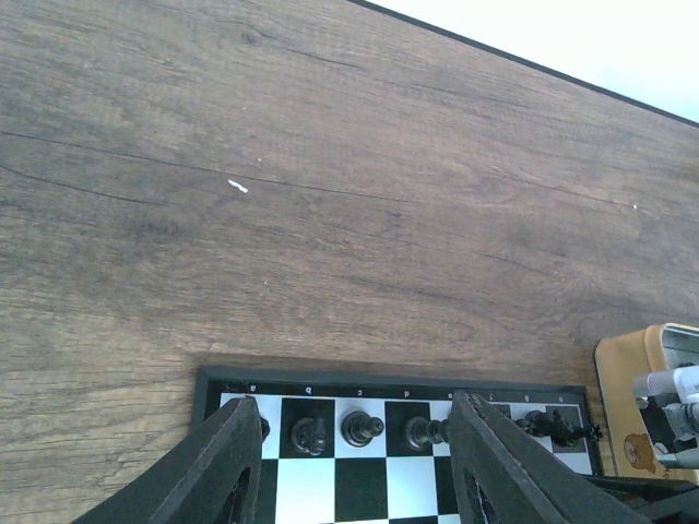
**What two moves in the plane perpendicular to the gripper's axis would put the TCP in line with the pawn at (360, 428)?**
right by 0.3 cm; down by 10.7 cm

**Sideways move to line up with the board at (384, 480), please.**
right by 1.7 cm

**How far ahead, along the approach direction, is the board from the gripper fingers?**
9.7 cm

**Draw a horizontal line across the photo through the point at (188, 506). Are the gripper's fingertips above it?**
yes

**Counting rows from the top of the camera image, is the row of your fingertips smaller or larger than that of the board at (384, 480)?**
smaller

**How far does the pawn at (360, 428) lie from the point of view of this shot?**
23.3 cm

